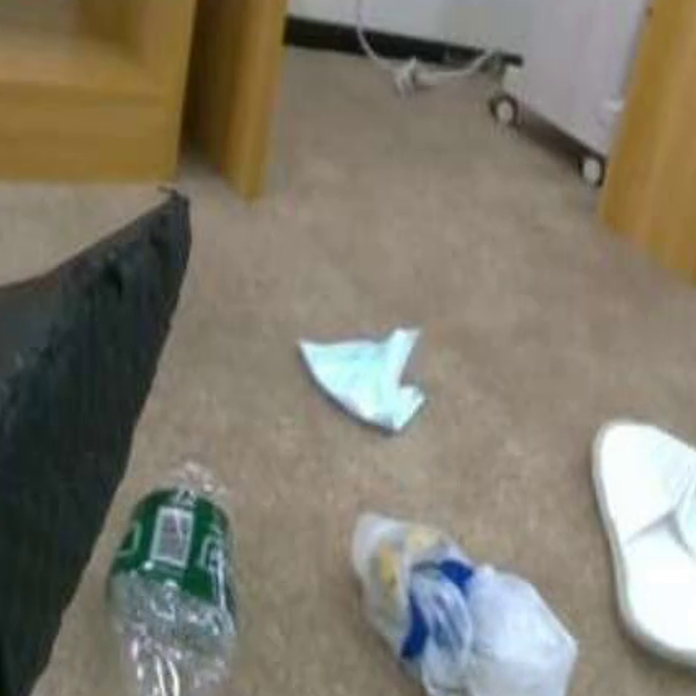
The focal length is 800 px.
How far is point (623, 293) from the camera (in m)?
1.18
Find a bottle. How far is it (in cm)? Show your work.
Location: (171, 578)
Opposite edges: (113, 621), (234, 613)
Apparent size = sqrt((234 - 113)^2 + (621 - 613)^2) = 121 px
Actual size ≈ 6.8 cm
Depth = focal length * actual size / apparent size = 800 * 6.8 / 121 = 45.0 cm
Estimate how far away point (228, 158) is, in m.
1.06
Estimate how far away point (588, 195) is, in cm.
152.1
